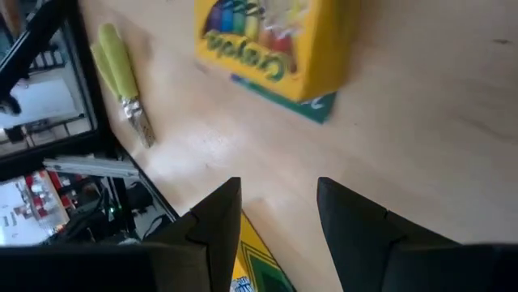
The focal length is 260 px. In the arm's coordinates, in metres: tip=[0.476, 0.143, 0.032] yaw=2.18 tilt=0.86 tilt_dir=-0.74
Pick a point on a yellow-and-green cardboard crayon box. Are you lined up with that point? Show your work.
Yellow-and-green cardboard crayon box: at (278, 40)
Going straight down, the gripper lands at: (335, 156)
Offset right in the image: about -0.018 m
Offset up in the image: about 0.055 m
Image right, in the arm's axes = (cos(yaw), sin(yaw)) = (cos(2.18), sin(2.18)) = (-0.572, 0.820)
Image up, in the arm's axes = (-sin(yaw), cos(yaw)) = (-0.820, -0.572)
Move = offset right * image right + offset up * image up = -0.018 * (-0.572, 0.820) + 0.055 * (-0.820, -0.572) = (-0.035, -0.046) m
New position = tip + move = (0.476, 0.143) + (-0.035, -0.046) = (0.441, 0.097) m
Length of the move = sqrt((-0.035)^2 + (-0.046)^2) = 0.058 m
Lined up (within 0.02 m)? 0.058 >= 0.02, so no
